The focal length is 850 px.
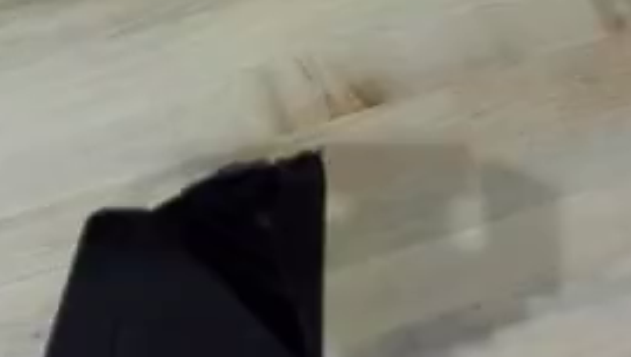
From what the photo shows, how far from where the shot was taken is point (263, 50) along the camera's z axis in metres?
0.548

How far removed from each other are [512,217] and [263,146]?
0.164 metres

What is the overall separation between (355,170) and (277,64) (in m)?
0.084

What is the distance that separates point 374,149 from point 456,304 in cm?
11.0

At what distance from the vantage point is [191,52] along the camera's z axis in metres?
0.548

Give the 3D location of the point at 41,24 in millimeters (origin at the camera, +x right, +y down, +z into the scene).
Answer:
(-177, -99, 547)

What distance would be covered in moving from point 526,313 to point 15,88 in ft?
1.162

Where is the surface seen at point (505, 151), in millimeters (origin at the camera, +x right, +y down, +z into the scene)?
(122, -18, 547)

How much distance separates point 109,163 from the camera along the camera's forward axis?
544 millimetres

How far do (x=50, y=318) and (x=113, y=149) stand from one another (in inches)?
4.37

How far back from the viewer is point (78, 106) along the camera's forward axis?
545 millimetres

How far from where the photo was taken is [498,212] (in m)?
0.545

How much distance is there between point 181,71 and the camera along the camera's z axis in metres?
0.547

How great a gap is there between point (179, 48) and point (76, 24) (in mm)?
68

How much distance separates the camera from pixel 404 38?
550 millimetres

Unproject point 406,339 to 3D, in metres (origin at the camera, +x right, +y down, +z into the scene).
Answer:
(0.057, 0.099, 0.542)

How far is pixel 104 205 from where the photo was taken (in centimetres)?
54.1

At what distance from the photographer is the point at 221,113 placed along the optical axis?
21.51 inches
